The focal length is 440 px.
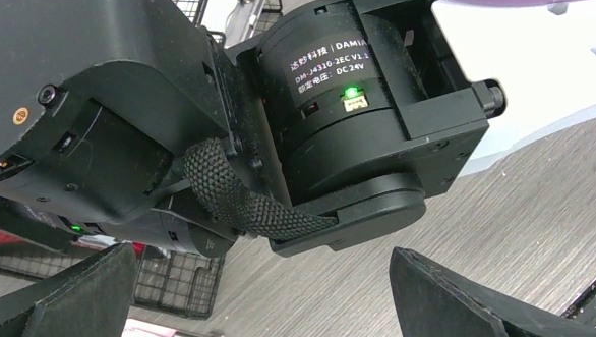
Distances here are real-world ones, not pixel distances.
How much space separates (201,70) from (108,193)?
4.2 centimetres

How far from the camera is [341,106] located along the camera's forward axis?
145 mm

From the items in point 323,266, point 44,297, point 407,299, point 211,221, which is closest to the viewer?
point 44,297

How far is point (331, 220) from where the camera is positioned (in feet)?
0.469

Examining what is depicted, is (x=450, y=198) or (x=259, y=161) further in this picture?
(x=450, y=198)

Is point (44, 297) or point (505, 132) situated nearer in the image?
point (44, 297)

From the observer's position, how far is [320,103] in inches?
5.83

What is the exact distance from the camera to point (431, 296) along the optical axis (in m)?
0.111

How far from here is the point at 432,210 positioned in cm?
47.4

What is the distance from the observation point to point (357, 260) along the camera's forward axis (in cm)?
46.2

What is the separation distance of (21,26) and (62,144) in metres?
0.028

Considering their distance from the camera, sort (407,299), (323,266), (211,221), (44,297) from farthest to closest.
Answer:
1. (323,266)
2. (211,221)
3. (407,299)
4. (44,297)

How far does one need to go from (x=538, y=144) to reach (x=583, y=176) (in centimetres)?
5.4

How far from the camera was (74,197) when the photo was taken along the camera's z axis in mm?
111

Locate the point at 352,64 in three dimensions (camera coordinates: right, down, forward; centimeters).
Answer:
(1.8, -3.4, 14.9)

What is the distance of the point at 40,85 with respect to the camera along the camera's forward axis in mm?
91

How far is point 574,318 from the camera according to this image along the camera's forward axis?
1.380 ft

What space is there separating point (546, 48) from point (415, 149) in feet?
0.183

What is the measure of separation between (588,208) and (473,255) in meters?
0.125

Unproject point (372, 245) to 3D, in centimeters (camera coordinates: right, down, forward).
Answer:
(7.8, 8.2, 46.5)

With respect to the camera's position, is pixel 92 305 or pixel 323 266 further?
pixel 323 266

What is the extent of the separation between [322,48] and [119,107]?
0.078 metres

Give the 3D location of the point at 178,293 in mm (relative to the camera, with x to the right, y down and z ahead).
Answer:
(-132, 137, 466)
